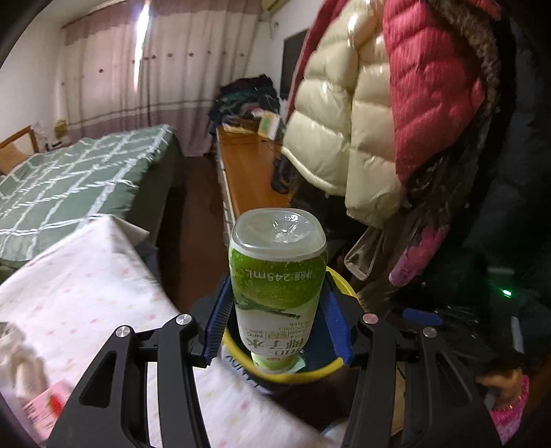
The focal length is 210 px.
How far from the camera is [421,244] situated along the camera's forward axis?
0.297 metres

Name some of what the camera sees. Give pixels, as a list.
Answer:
- upturned coconut-water bottle [277,276]

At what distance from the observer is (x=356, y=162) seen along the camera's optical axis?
0.325m

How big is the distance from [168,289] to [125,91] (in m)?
2.603

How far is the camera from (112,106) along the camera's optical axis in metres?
1.851

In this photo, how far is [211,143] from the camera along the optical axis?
263.0 centimetres

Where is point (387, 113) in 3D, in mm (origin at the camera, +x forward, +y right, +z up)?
(270, 184, 183)

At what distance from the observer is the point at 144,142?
1282mm

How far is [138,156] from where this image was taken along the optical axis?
101.2 centimetres

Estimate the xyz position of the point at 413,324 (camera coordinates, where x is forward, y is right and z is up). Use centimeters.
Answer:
(19.0, 16.4, -11.3)

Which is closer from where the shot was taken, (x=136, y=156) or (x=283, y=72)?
(x=136, y=156)

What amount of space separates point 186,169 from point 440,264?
2.606 metres

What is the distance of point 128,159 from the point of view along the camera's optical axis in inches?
38.56

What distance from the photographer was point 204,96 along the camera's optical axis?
89.06 inches

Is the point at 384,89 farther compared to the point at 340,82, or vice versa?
the point at 340,82

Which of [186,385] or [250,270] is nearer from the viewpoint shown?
[186,385]

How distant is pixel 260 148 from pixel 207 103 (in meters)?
1.657

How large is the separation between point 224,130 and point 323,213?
1.510 m
